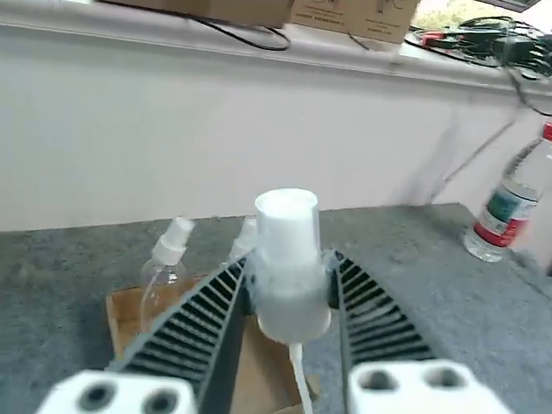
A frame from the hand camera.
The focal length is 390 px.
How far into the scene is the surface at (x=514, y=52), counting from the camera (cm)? about 63.8 cm
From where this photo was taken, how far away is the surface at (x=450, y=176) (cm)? about 75.2 cm
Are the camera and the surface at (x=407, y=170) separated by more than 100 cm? no
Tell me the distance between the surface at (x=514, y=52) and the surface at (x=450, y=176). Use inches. about 9.0 in
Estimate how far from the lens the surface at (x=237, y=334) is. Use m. about 0.114 m
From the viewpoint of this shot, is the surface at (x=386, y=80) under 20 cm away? no
